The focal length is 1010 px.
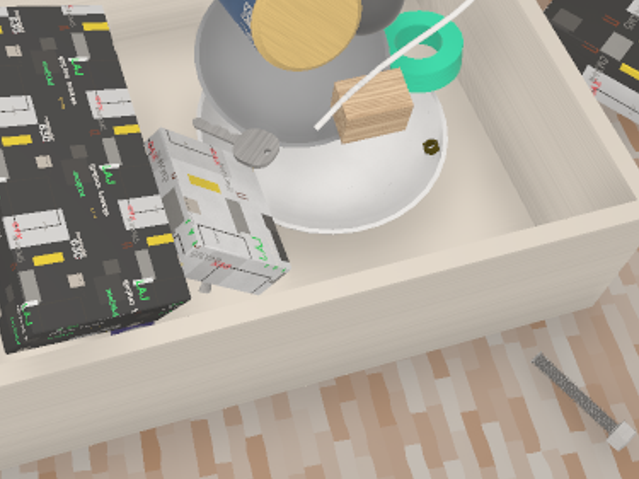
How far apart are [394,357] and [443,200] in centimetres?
12.3

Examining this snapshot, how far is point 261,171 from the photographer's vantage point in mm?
685

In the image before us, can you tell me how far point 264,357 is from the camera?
55.9 centimetres

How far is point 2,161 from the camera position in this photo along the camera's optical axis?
18.96 inches

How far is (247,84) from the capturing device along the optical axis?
0.673 meters

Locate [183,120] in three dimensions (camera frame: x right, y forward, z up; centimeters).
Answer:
(-9.6, 70.4, 8.4)

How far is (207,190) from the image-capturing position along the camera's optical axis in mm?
560

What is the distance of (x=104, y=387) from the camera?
52.3 centimetres

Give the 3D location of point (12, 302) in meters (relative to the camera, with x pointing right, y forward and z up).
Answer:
(-0.146, 0.477, -0.030)

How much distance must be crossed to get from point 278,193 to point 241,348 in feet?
0.547

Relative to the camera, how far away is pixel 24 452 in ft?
1.858

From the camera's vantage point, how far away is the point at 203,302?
25.15 inches
